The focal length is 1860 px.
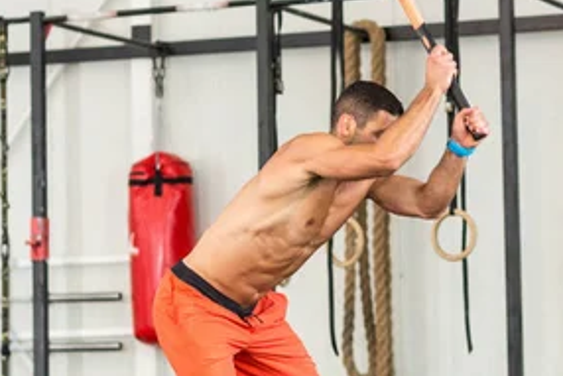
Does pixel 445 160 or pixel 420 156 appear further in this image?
pixel 420 156

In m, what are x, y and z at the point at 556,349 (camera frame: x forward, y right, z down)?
(8.69, 1.29, 0.76)

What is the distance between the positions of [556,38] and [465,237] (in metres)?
1.06

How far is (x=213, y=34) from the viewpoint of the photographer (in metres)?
9.40

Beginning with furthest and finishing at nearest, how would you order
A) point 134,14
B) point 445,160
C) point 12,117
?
point 12,117, point 134,14, point 445,160

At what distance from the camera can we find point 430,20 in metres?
9.11

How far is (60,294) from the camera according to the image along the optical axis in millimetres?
9620

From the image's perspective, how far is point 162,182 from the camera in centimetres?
914

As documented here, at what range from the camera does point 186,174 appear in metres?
9.19

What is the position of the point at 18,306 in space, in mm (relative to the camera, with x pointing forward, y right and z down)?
(9691, -1358, 611)

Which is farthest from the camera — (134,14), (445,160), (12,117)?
(12,117)

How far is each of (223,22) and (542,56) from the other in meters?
1.65

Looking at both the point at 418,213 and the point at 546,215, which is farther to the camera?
the point at 546,215

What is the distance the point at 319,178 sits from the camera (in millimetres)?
5017

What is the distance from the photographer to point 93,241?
31.5 feet

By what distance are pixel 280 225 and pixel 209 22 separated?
4486 millimetres

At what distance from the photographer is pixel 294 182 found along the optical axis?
16.4 ft

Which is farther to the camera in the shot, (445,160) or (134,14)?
(134,14)

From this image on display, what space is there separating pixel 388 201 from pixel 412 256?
3.68 metres

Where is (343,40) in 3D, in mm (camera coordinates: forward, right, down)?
(8420, 280, -667)

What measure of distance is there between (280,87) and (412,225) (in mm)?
1322

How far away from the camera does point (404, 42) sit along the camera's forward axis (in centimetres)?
900

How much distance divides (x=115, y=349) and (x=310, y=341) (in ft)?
3.26
